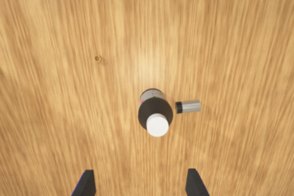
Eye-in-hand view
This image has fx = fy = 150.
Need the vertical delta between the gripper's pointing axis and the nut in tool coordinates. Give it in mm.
up by 91 millimeters
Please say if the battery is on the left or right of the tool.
right
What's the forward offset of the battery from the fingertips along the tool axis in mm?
approx. 202 millimeters
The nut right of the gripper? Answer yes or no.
no
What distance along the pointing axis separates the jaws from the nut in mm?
approx. 223 millimeters
